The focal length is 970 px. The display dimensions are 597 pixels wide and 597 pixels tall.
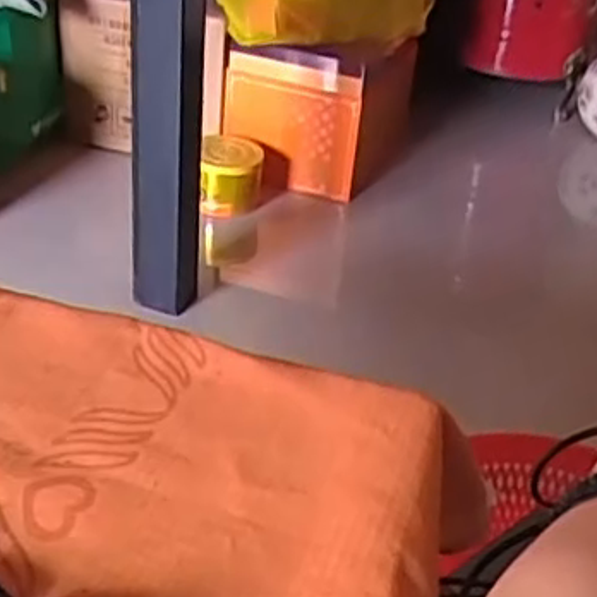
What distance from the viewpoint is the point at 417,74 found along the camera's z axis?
2318 millimetres

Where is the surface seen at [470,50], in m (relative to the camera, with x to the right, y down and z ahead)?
(0.426, -0.612, 2.409)

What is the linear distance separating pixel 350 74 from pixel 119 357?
1.40 metres

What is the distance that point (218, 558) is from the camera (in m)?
0.38

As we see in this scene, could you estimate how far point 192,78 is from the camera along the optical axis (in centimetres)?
157.5

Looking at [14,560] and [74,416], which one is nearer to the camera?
[14,560]

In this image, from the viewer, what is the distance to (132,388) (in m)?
0.47

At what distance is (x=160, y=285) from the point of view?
1.54 meters

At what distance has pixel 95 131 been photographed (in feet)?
6.22

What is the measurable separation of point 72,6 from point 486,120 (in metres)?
1.06

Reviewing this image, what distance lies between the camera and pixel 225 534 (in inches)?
15.55

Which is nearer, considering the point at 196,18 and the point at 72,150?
the point at 196,18

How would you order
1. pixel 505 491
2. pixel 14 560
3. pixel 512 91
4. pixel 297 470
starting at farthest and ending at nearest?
pixel 512 91 → pixel 505 491 → pixel 297 470 → pixel 14 560

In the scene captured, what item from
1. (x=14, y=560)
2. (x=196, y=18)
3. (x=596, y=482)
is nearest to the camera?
(x=596, y=482)

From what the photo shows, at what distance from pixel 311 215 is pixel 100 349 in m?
1.38

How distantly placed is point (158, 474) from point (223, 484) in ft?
0.10

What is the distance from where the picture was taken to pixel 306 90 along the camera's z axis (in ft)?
6.03

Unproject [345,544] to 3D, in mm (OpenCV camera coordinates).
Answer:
(19, 100, 390)

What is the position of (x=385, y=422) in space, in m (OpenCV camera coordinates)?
(0.041, 0.059, 0.460)

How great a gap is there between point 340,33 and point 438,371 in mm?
744

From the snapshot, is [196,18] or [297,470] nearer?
[297,470]

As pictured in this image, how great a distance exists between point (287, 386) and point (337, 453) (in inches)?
2.23

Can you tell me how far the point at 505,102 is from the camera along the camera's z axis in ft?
7.85
